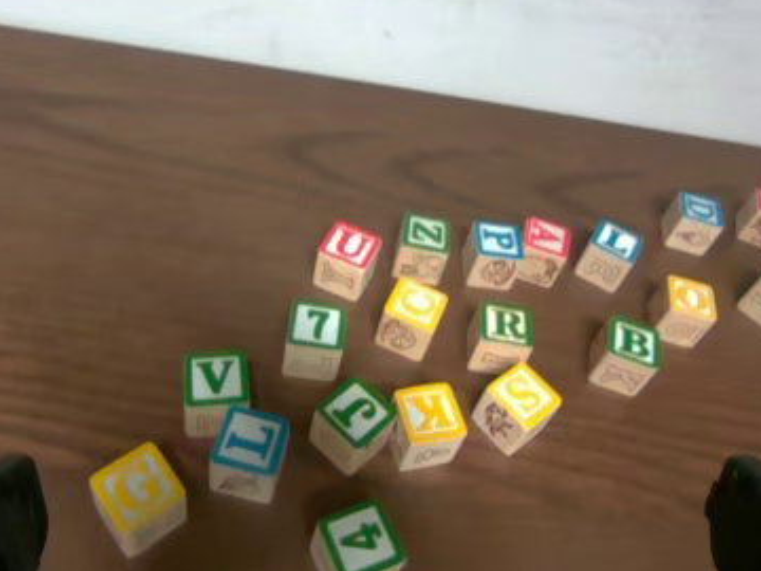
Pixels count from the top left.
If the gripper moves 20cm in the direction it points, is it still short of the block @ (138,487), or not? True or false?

False

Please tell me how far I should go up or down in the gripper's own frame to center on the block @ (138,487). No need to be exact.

Down 14cm

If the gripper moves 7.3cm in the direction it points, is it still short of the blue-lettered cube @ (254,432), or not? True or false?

True

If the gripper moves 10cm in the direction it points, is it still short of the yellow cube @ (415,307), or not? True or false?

True

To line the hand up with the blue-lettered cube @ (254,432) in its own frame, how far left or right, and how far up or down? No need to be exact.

Left 5cm, then down 14cm

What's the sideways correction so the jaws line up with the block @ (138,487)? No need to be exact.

Left 10cm

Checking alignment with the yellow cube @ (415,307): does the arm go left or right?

Right

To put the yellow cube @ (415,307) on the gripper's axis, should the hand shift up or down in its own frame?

Down

